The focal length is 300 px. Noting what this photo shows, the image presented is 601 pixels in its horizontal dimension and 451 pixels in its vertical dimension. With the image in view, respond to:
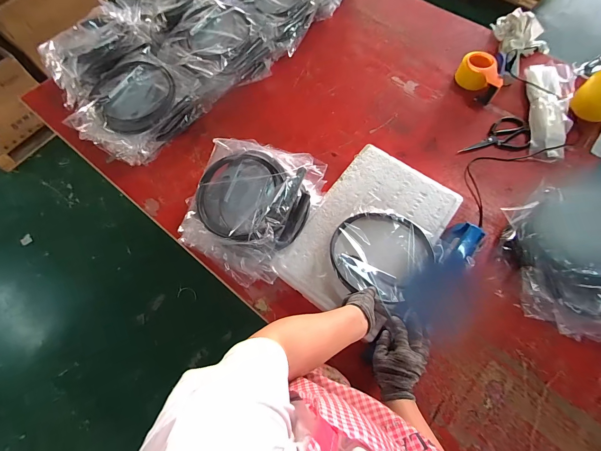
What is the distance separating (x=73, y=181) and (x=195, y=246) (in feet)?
4.346

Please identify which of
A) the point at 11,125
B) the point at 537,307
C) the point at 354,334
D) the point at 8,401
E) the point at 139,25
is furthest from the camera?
the point at 11,125

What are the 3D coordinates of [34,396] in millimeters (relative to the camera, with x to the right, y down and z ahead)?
(-1072, 688, 1217)

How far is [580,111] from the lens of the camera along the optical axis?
885mm

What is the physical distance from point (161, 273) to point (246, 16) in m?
1.119

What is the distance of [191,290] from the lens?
4.660 ft

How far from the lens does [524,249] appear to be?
689mm

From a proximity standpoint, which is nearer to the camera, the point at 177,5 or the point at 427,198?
the point at 427,198

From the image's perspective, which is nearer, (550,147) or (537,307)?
(537,307)

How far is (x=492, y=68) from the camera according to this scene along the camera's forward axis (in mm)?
852

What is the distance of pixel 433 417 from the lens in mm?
607

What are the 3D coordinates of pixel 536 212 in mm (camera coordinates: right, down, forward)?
(570, -31, 728)

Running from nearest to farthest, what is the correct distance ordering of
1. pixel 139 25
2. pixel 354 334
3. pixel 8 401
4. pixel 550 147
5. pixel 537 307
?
pixel 354 334 < pixel 537 307 < pixel 550 147 < pixel 139 25 < pixel 8 401

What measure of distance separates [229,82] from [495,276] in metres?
0.869

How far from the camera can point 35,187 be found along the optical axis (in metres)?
1.588

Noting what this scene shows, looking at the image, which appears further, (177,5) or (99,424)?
(99,424)

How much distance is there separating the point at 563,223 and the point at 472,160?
26.4 centimetres

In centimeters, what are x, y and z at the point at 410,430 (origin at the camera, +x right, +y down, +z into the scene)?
(12.6, 23.4, 34.4)

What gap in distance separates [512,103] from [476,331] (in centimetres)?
68.9

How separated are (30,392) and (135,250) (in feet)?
2.201

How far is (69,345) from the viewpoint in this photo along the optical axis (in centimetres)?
132.2

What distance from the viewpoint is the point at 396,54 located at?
1000 millimetres

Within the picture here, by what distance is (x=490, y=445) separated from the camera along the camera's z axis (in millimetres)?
580
